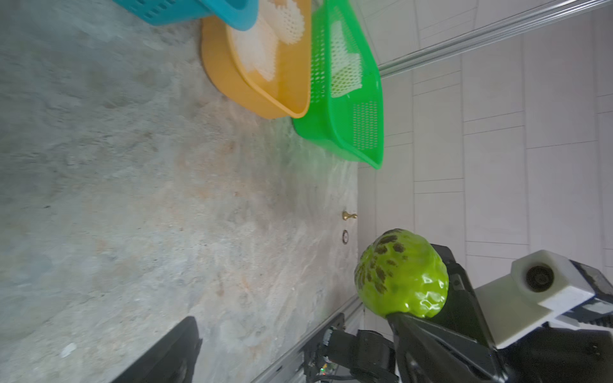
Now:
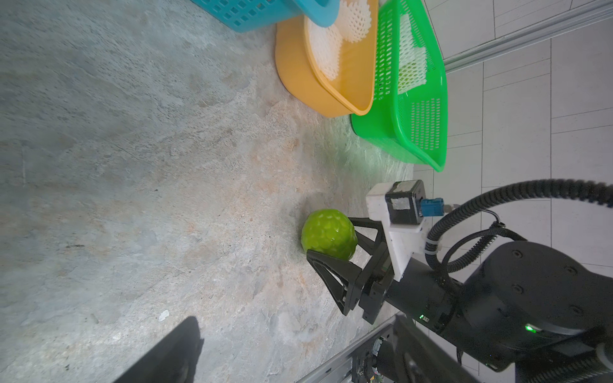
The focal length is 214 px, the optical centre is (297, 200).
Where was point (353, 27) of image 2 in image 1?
[286, 30]
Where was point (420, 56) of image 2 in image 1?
[354, 62]
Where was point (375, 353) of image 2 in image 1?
[326, 343]
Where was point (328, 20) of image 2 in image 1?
[245, 24]
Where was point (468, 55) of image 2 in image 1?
[399, 63]
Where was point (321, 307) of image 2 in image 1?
[268, 308]
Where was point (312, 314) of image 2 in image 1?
[259, 317]
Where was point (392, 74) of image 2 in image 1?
[326, 79]
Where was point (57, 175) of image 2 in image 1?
out of view
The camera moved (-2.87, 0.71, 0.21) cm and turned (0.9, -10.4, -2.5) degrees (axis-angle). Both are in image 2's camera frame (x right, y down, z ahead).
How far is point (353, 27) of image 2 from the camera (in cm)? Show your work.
Match in image 1: (286, 30)
Lens distortion: small, but non-square pixels can throw off triangulation
Depth by eye ≈ 31.2 cm
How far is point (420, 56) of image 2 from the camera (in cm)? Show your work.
Match in image 1: (354, 62)
Lens distortion: small, but non-square pixels can throw off triangulation
Depth by eye ≈ 40.0 cm
